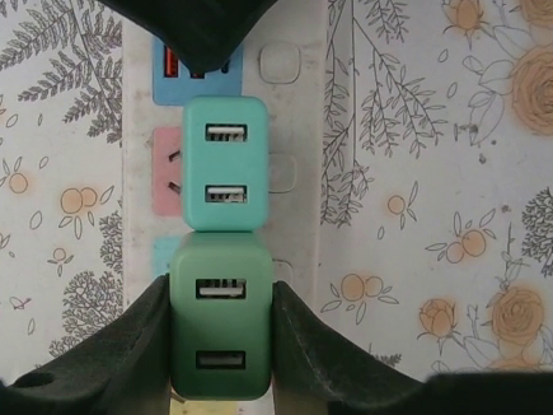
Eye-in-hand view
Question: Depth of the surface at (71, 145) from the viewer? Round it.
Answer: Approx. 21 cm

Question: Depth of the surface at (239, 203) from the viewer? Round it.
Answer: Approx. 15 cm

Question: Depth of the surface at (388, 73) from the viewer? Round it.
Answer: Approx. 23 cm

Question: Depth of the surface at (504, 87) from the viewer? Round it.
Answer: Approx. 24 cm

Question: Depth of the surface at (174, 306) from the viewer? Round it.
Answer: Approx. 12 cm

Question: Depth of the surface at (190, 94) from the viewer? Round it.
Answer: Approx. 19 cm

